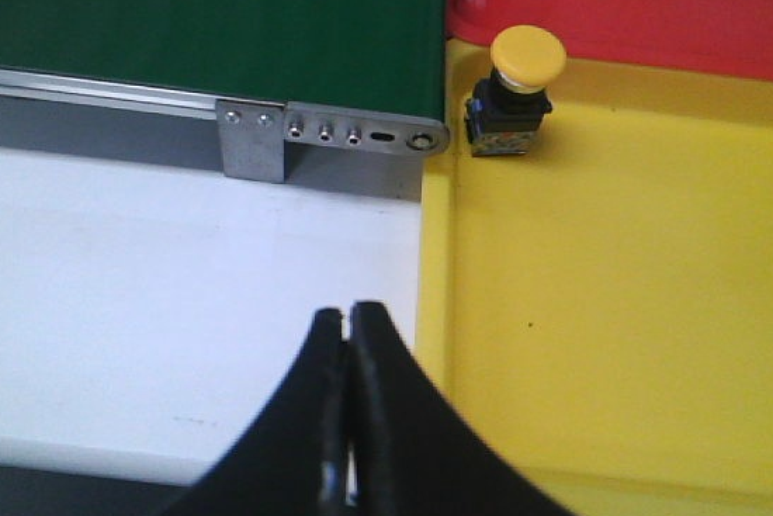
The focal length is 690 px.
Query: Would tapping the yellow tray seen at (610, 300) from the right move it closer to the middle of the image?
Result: Yes.
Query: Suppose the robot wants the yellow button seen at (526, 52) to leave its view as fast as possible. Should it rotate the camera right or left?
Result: Left.
